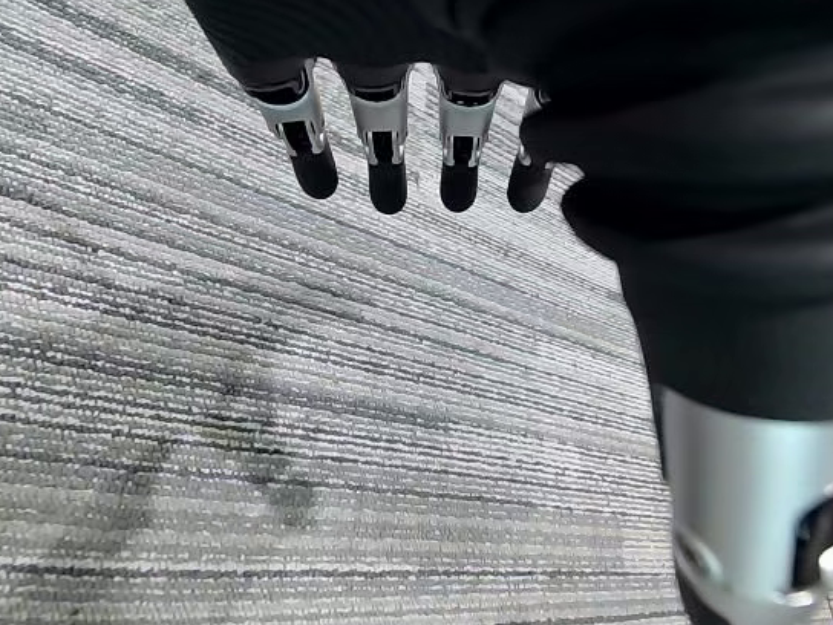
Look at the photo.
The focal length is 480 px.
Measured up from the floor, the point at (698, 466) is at 9.6 inches.
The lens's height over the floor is 11.0 inches.
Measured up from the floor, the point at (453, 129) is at 7.7 inches.
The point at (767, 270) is 10.5 inches above the floor.
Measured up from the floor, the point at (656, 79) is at 10.5 inches.
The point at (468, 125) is 7.9 inches above the floor.
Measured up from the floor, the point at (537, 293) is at 0.0 inches.
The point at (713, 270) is 10.3 inches above the floor.
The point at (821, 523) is 10.0 inches above the floor.
